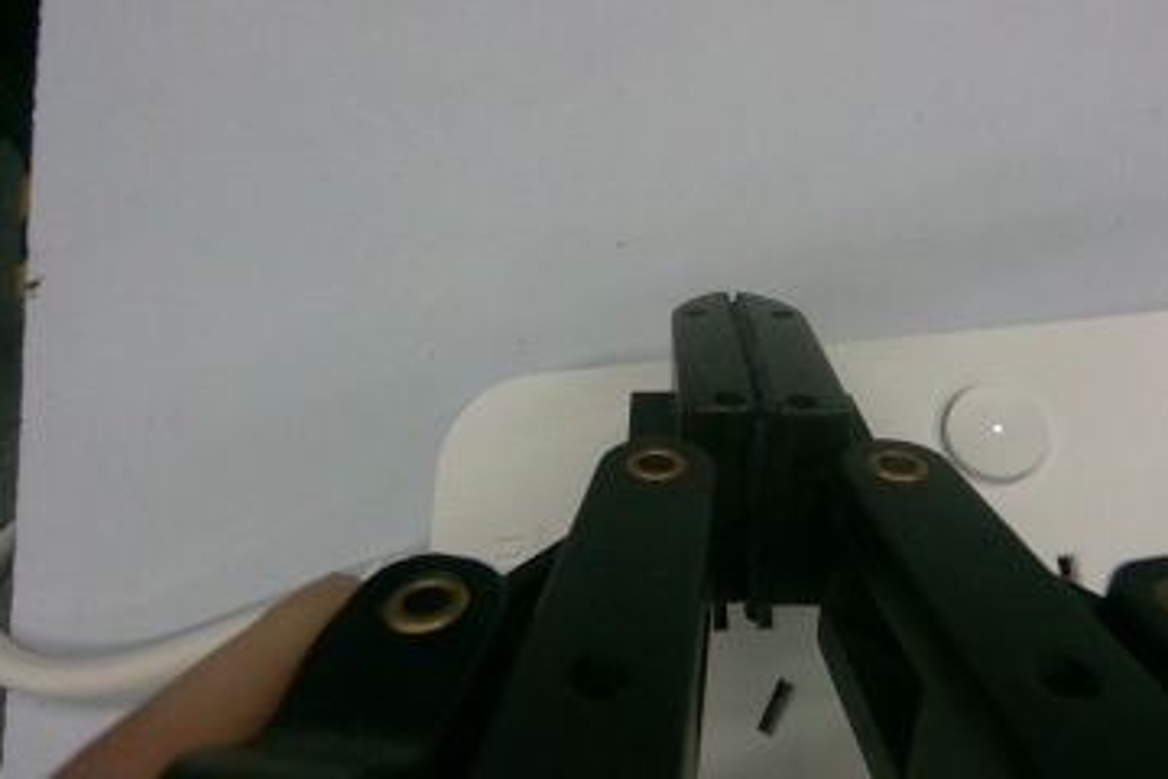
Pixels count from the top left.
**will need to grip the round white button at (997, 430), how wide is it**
Something like 1.6 centimetres.

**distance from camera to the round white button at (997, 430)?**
10.9 centimetres from the camera.

